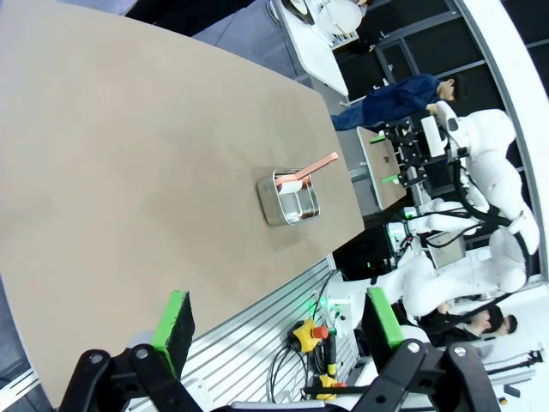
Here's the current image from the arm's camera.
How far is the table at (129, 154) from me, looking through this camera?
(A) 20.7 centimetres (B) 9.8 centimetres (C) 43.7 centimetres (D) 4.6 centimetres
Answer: (C)
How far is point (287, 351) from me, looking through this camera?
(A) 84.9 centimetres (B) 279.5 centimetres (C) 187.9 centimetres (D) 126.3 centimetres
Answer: (A)
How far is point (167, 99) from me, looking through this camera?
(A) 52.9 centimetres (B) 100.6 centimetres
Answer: (A)
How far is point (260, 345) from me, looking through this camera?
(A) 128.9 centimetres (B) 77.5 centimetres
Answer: (B)
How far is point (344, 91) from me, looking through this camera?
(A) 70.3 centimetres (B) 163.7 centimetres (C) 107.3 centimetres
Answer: (B)
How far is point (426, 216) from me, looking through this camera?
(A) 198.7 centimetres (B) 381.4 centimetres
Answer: (A)
